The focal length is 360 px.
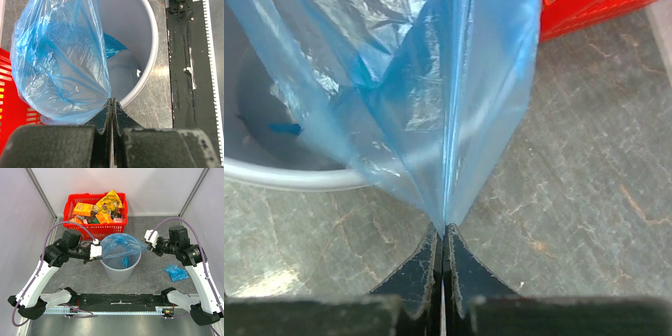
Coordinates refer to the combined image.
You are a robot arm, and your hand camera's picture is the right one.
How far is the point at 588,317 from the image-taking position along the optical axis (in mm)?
32

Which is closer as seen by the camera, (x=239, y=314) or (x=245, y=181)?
(x=239, y=314)

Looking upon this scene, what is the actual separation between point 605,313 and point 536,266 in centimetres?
49.1

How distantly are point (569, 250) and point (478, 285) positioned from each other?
0.471 metres

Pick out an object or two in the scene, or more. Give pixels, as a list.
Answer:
- film (431, 86)

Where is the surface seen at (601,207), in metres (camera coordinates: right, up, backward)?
(0.228, -0.058, -0.537)

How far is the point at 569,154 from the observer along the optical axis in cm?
52.8

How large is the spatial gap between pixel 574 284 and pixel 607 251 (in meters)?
0.074

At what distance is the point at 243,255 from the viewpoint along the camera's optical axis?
1.278 feet

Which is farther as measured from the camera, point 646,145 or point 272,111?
point 646,145

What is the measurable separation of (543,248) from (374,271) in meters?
0.233

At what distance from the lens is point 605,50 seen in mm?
567

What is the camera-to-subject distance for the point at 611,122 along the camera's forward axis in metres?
0.557

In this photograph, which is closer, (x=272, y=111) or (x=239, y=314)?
(x=239, y=314)

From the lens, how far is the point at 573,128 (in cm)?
53.5

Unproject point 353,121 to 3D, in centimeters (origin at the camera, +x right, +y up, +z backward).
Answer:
(-5.2, 2.5, -20.1)

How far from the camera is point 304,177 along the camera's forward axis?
0.163 m

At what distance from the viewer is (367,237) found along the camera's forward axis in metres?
0.431
